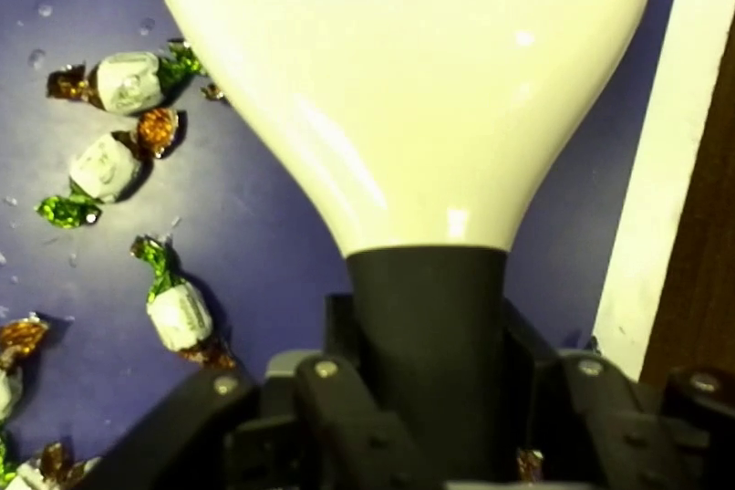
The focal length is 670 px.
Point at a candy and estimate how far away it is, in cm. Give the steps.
Location: (179, 312)
Opposite edges: (151, 319), (201, 294)
Apparent size = √((201 - 151)² + (319 - 294)²) = 56 px
Physical size ≈ 2.0 cm
Depth = focal length × physical size / apparent size = 670 × 2.0 / 56 = 23.9 cm
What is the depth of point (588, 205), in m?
0.246
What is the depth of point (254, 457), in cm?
11.7
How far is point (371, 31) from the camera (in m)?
0.139
